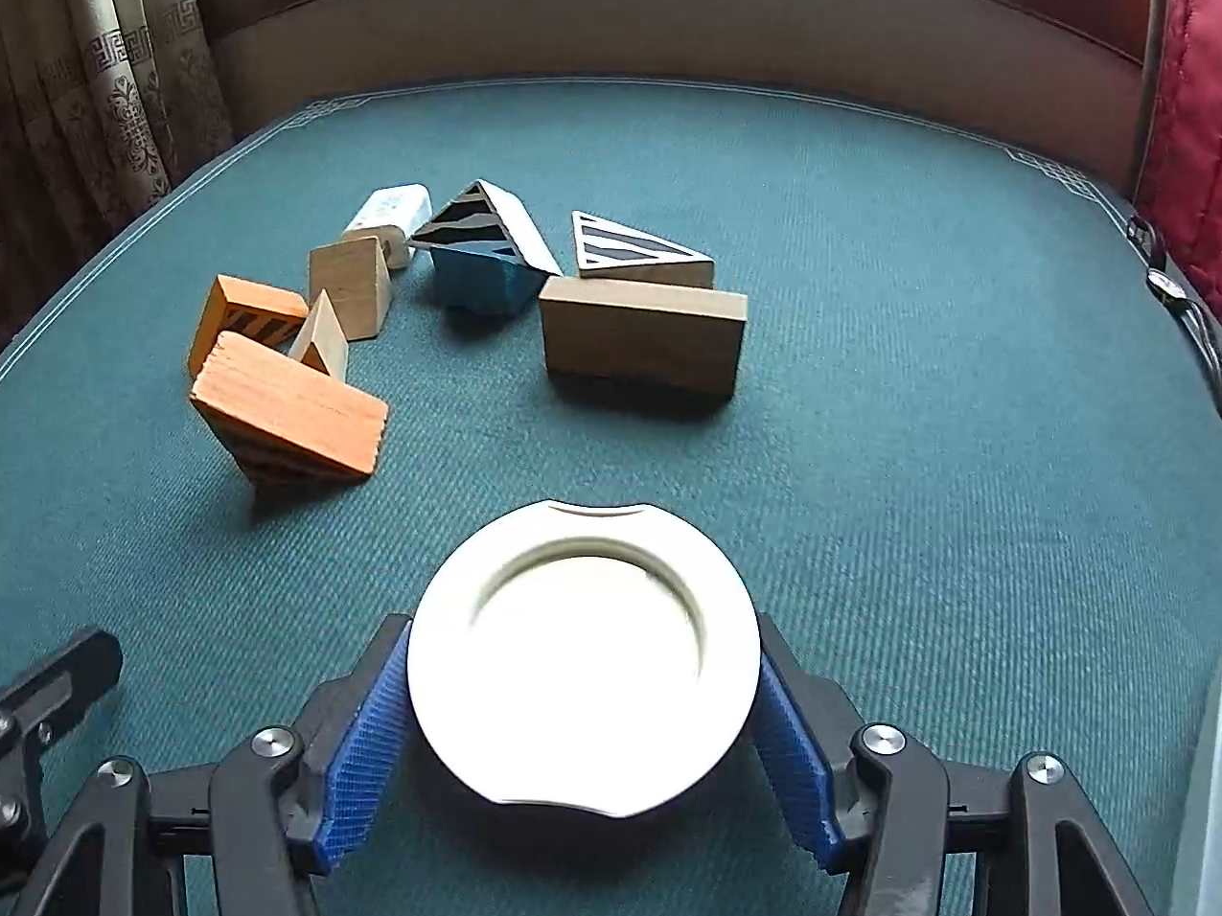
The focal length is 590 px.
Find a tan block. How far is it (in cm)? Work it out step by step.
Pixel: (624, 330)
Edges: (541, 318), (741, 345)
Apparent size = √((741 − 541)² + (345 − 318)²) = 202 px
Real size ≈ 5.8 cm
Distance from the camera = focal length × real size ÷ apparent size = 590 × 5.8 ÷ 202 = 16.9 cm
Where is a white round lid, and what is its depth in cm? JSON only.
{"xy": [581, 650], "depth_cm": 10.6}
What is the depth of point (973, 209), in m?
0.249
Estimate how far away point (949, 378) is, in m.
0.170
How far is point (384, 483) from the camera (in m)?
0.160
